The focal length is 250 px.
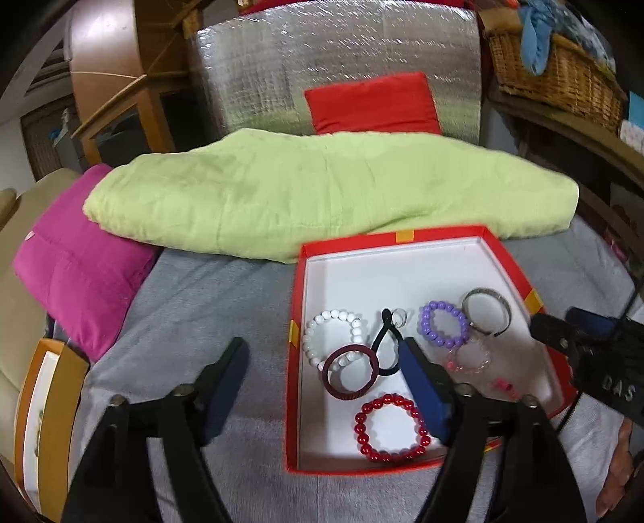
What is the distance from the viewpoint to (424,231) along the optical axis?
0.303 meters

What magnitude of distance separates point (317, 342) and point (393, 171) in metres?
0.253

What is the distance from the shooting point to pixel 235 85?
0.621 meters

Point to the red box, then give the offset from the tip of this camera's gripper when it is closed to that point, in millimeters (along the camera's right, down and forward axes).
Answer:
(296, 362), offset (-22, 43, 82)

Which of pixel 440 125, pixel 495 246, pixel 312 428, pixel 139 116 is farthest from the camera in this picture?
pixel 440 125

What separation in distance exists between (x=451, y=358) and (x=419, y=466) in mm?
106

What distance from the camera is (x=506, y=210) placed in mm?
280

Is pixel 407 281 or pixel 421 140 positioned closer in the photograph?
pixel 407 281

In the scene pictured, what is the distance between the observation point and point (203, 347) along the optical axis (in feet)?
0.834

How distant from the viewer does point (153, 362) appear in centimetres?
24.2

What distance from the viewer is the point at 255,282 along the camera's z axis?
1.049 feet

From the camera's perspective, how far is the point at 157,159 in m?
0.338

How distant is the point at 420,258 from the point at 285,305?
17.8 centimetres

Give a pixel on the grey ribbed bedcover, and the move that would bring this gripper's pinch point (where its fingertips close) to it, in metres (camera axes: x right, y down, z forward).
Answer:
[193, 322], offset (-0.164, 0.025, 0.152)

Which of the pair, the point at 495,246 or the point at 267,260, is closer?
the point at 495,246

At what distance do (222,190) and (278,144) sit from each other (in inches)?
9.13

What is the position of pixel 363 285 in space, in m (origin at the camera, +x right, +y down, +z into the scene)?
(0.049, 0.011, 0.284)

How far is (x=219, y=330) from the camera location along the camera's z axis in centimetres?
26.9

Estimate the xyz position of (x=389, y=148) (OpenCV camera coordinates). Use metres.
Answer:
(0.118, -0.223, 0.379)
